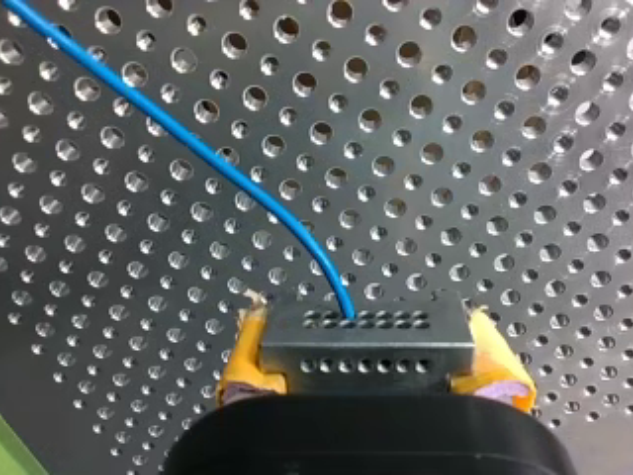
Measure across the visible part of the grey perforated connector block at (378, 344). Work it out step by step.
Actual span ≈ 4.0 cm
Edge pixels: (261, 351), (470, 340)
Apparent span = √((470 − 261)² + (351 − 340)²) = 209 px
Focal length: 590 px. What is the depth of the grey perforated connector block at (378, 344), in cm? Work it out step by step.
Distance from the camera = focal length × actual span ÷ apparent span = 590 × 4.0 ÷ 209 = 11.3 cm
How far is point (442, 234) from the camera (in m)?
0.261
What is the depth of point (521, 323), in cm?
28.8
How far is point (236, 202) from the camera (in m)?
0.251
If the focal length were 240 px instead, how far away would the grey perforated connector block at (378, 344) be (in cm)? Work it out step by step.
Distance from the camera = focal length × actual span ÷ apparent span = 240 × 4.0 ÷ 209 = 4.6 cm
